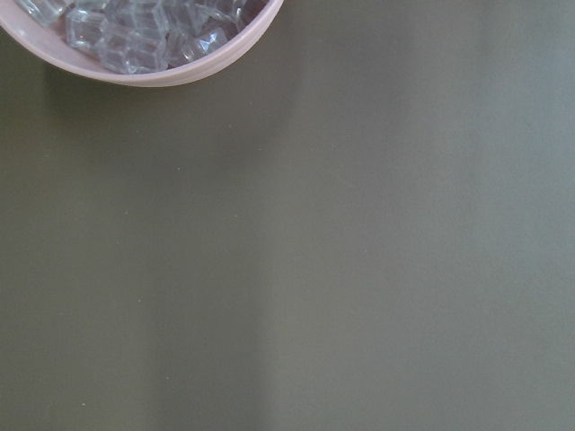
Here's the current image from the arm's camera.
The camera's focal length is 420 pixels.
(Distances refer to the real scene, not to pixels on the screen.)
How far is it from the point at (370, 114) over to the point at (356, 93)?
About 0.8 inches

Determine whether the point at (506, 221) is located at a distance greater than 5 inches from the camera. (yes/no)
Yes

The point at (120, 140): more than 6 inches from the lens or not? (yes/no)
Yes

How far away does the point at (336, 377) sit from the point where this was shot?
About 12.6 inches

Is the point at (274, 356) nearer than 8 inches to the camera or not? (yes/no)
No

what is distance between the point at (336, 377) and the point at (120, 140)
About 9.8 inches

Guess how far the point at (173, 154) is from the lens.
About 12.7 inches

